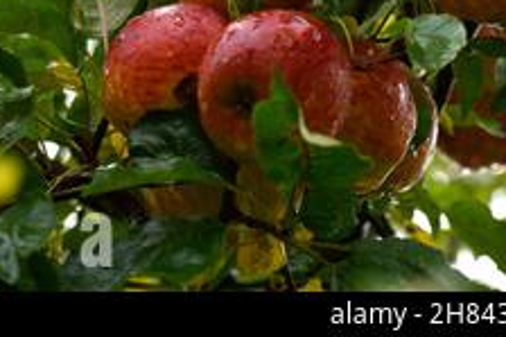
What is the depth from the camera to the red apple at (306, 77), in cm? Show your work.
Opposite edges: (196, 84), (350, 84)
Real size across the line of sight ≈ 6.2 cm
Apparent size = 350 - 196 = 154 px
Focal length ≈ 2720 px
Distance from the camera = focal length · real size / apparent size = 2720 · 6.2 / 154 = 109.5 cm
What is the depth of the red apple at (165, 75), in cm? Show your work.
Opposite edges: (186, 2), (122, 130)
Real size across the line of sight ≈ 5.9 cm
Apparent size = √((186 - 122)² + (130 - 2)²) = 143 px
Distance from the camera = focal length · real size / apparent size = 2720 · 5.9 / 143 = 112.2 cm
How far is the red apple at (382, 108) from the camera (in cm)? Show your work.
Opposite edges: (387, 53), (362, 191)
Real size across the line of sight ≈ 5.8 cm
Apparent size = √((387 - 362)² + (191 - 53)²) = 140 px
Distance from the camera = focal length · real size / apparent size = 2720 · 5.8 / 140 = 112.7 cm
